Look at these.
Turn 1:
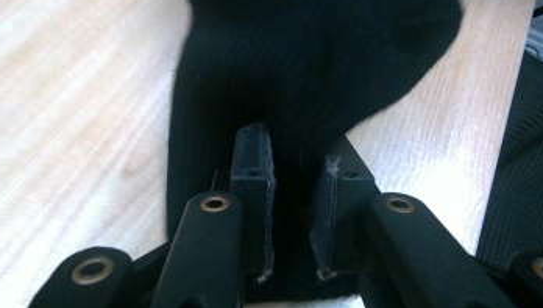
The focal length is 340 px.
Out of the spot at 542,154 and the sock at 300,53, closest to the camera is the sock at 300,53.
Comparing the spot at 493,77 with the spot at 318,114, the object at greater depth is the spot at 493,77.
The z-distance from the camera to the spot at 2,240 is 11.4 cm.
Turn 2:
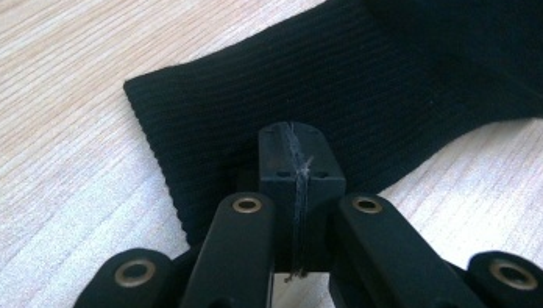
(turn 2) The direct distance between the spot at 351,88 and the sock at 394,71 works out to 1.8 cm.
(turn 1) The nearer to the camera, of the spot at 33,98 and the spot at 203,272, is the spot at 203,272.
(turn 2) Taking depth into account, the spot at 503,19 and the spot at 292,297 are 12.8 cm apart.
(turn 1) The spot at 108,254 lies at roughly 6.0 cm from the camera.
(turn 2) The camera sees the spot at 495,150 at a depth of 12.1 cm.
